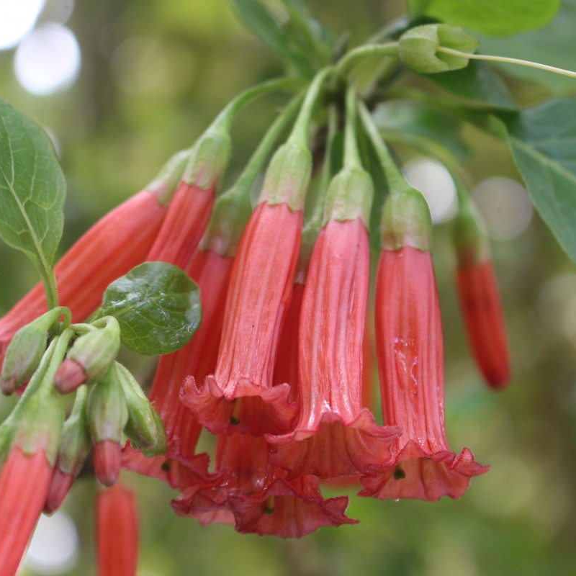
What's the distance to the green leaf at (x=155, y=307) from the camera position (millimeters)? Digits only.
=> 177
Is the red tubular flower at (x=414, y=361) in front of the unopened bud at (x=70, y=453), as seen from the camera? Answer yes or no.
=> no
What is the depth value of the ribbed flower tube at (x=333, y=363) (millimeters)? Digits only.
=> 181
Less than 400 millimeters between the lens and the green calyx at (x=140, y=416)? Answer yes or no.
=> yes
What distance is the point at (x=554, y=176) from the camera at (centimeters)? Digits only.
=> 22.3
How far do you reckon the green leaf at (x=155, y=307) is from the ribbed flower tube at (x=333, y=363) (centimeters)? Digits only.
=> 2.7
